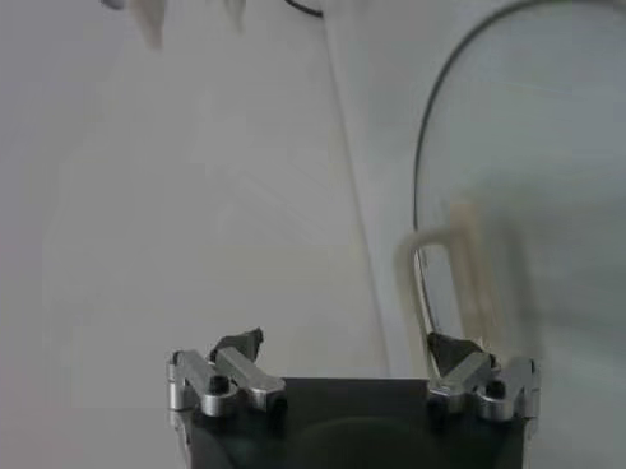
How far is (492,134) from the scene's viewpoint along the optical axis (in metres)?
0.260

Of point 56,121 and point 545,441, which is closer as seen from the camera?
point 545,441

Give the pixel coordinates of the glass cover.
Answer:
(583, 228)

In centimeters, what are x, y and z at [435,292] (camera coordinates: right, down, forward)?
(11.9, 5.6, 40.5)

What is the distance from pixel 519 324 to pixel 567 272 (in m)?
0.065

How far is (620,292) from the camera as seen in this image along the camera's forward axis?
0.185 m

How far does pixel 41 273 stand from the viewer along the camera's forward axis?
56.6 cm

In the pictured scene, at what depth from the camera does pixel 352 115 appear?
558mm

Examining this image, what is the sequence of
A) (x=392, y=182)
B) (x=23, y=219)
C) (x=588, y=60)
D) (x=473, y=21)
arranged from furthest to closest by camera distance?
(x=23, y=219) → (x=392, y=182) → (x=473, y=21) → (x=588, y=60)

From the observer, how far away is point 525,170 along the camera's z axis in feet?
0.772

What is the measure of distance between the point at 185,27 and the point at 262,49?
0.356 feet

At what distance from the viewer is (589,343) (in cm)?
21.0

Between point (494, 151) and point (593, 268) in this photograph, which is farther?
point (494, 151)

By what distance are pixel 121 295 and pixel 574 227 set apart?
1.779ft

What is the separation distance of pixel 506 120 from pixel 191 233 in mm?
447

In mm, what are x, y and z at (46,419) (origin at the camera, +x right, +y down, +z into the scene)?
(-352, 245, 561)

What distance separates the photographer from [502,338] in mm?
292

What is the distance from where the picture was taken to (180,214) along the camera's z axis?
585 millimetres
